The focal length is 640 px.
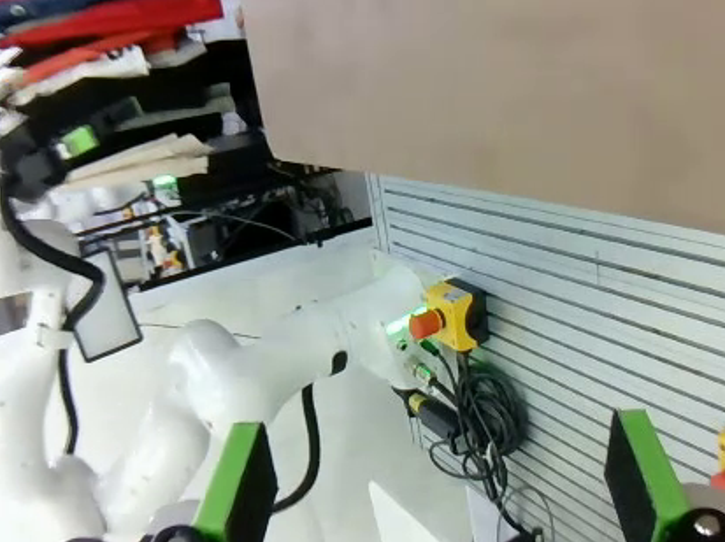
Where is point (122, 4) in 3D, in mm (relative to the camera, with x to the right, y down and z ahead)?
(-798, -848, 1841)

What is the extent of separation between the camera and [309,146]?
2.951 feet

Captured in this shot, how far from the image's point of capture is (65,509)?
30.70 inches

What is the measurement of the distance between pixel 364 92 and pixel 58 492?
0.668 m

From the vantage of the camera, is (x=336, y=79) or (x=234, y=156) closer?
(x=336, y=79)

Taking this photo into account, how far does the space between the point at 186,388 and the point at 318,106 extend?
0.430 meters

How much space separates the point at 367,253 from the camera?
1334 millimetres

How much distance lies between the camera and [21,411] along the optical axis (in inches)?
29.63

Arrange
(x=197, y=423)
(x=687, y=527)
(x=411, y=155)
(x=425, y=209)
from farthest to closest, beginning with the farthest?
(x=425, y=209) > (x=197, y=423) > (x=411, y=155) > (x=687, y=527)

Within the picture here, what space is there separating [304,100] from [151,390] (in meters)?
0.663

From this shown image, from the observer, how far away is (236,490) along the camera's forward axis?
0.368ft

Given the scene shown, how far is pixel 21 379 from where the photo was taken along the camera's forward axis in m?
0.765

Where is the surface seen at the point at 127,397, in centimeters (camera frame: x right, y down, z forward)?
(-46.7, 24.9, 118.4)

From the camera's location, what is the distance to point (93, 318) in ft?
3.661

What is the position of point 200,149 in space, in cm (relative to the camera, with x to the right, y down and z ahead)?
(-55.9, -40.9, 211.0)

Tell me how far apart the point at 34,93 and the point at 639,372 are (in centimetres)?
189.8

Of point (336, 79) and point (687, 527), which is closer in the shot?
point (687, 527)

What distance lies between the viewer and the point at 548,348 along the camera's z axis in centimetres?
77.1

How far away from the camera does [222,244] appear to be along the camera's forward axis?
3696 mm

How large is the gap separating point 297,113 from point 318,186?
2.638 metres

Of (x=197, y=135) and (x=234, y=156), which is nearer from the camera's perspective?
(x=197, y=135)

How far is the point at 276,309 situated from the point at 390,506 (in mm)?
479

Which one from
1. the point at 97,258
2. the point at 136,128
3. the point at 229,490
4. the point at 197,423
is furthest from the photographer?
the point at 136,128
